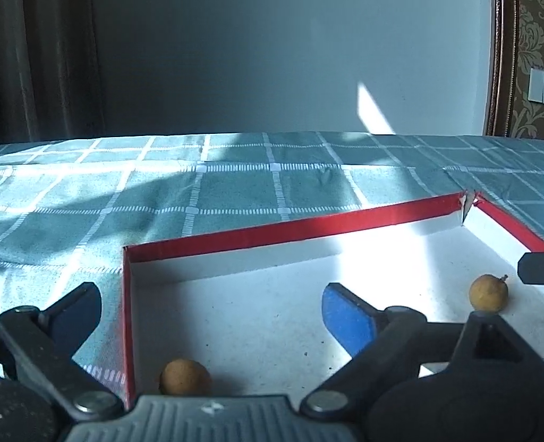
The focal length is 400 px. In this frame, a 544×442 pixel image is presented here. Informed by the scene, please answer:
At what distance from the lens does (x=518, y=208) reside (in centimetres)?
41.4

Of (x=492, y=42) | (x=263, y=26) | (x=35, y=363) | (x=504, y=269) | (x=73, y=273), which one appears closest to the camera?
(x=35, y=363)

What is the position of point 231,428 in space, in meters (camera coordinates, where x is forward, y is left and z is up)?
(0.056, 0.005, -0.033)

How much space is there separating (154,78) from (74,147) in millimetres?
693

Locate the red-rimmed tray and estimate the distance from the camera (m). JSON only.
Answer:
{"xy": [277, 230], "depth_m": 0.301}

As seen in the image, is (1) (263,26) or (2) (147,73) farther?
(2) (147,73)

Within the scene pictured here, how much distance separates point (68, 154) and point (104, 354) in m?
0.429

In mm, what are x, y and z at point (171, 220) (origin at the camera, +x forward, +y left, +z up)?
(368, 95, 0)

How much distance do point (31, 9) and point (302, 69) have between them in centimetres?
82.8

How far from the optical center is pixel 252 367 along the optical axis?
0.217 m

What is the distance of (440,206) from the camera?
355mm

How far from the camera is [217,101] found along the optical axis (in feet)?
3.862

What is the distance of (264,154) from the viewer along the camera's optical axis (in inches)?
21.54

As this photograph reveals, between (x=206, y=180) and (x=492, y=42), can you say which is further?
(x=492, y=42)

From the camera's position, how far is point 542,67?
85.6 centimetres

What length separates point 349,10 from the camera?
99.0cm

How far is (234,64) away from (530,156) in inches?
33.79

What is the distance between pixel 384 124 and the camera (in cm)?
111.8
